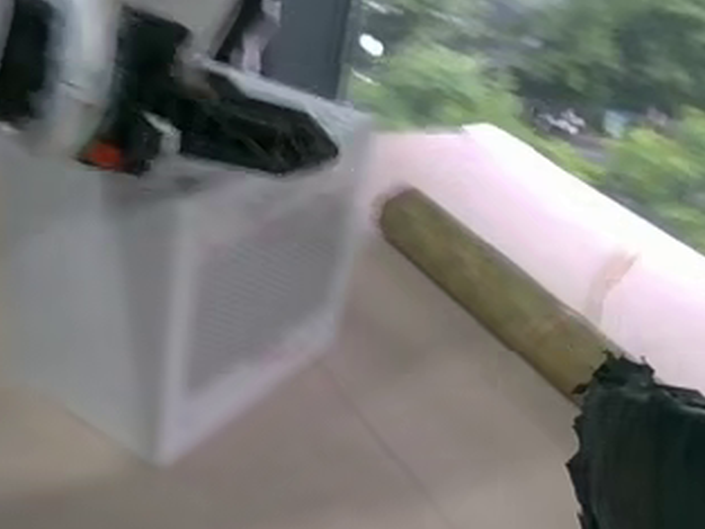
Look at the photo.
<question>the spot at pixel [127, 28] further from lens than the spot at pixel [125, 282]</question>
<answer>no</answer>
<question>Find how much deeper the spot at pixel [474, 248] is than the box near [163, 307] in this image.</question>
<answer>My estimate is 21.8 cm.</answer>
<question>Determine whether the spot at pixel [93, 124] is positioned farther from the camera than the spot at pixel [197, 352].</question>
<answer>no</answer>
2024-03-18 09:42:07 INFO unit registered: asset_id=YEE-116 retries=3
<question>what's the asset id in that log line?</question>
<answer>the asset id is YEE-116.</answer>
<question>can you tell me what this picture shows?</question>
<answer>a white box-like thing with dark items on top stands on a pale tiled floor near a greenish-brown cylinder, with a low pale wall and green trees behind.</answer>
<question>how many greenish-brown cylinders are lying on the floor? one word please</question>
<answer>one</answer>
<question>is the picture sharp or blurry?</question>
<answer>pretty blurry overall</answer>
